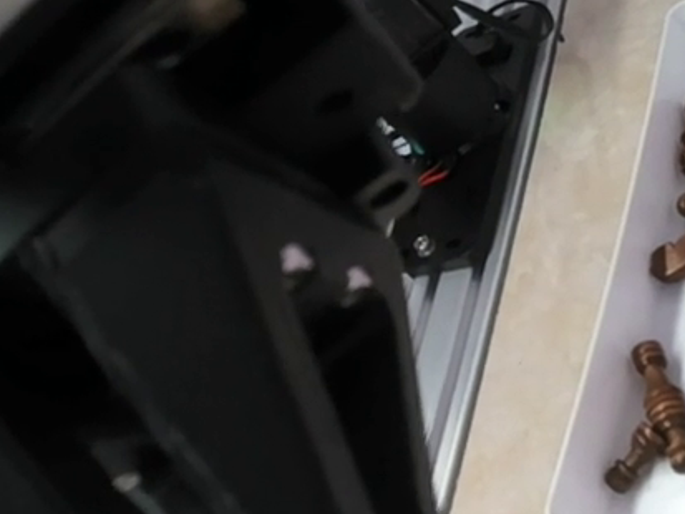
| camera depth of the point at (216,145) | 3.5 inches. |
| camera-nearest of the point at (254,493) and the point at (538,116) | The point at (254,493). |
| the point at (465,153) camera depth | 19.3 inches. |
